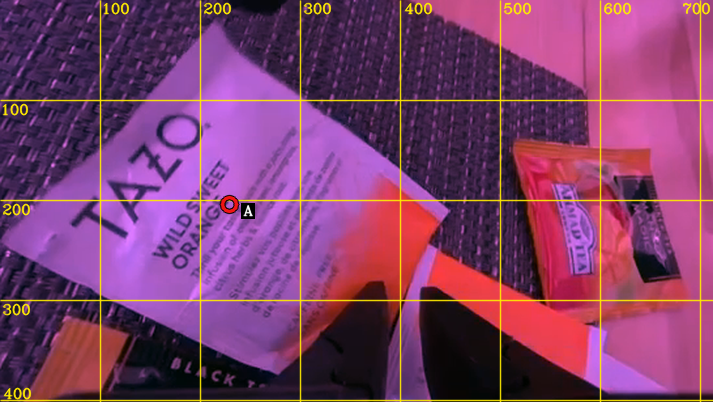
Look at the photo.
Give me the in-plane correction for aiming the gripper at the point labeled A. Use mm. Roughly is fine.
Left 44 mm and up 26 mm

